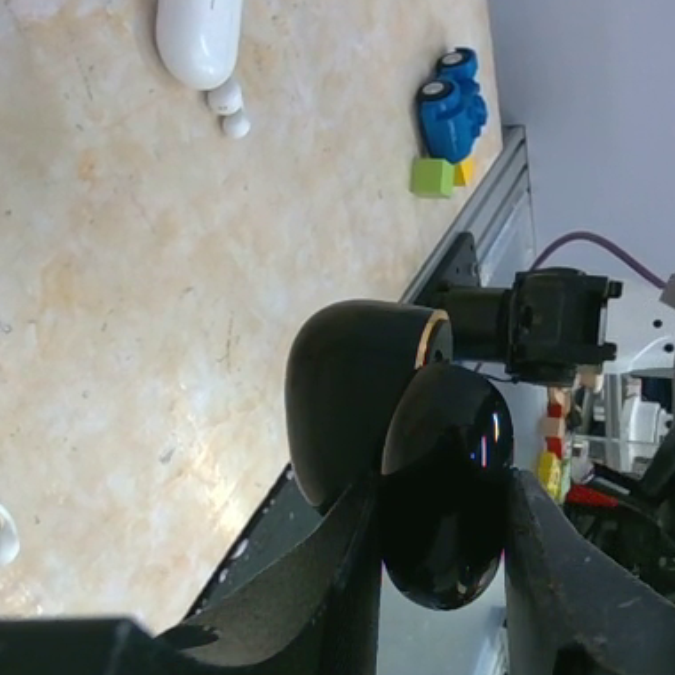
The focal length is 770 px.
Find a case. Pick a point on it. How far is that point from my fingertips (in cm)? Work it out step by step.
Where the fingertips would meet: at (446, 492), depth: about 14.9 cm
Case: at (199, 20), depth: about 32.0 cm
Forward = object depth - fingertip depth = 32.0 - 14.9 = 17.1 cm
Right of the fingertips: about -10.4 cm
Down from the fingertips: about -17.6 cm
Distance = sqrt(forward^2 + right^2 + down^2) = sqrt(17.1^2 + (-10.4)^2 + (-17.6)^2) = 26.7 cm
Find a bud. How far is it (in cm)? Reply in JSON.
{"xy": [233, 111], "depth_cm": 36.4}
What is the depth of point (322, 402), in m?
0.146
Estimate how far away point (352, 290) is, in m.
0.519
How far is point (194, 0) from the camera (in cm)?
31.8
